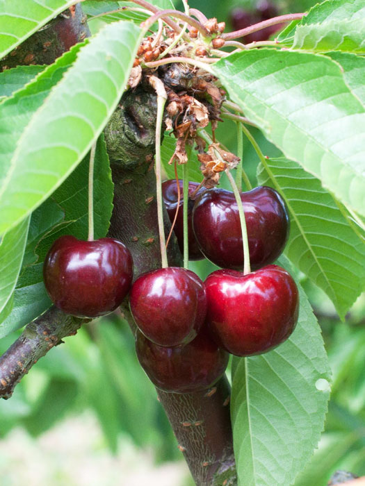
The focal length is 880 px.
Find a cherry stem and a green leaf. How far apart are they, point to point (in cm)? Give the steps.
Cherry stem: pixel (158, 163), depth ≈ 22.3 cm
Green leaf: pixel (281, 405), depth ≈ 26.6 cm
Offset in the image plane ≈ 7.8 cm
Depth offset = 26.6 − 22.3 = 4.3 cm
Straight-line distance = √(offset in the image plane² + depth offset²) = √(7.8² + 4.3²) = 8.9 cm
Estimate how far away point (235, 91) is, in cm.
20.6
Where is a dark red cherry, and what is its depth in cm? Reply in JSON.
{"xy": [229, 230], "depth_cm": 23.7}
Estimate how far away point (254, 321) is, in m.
0.224
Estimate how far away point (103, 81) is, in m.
0.181
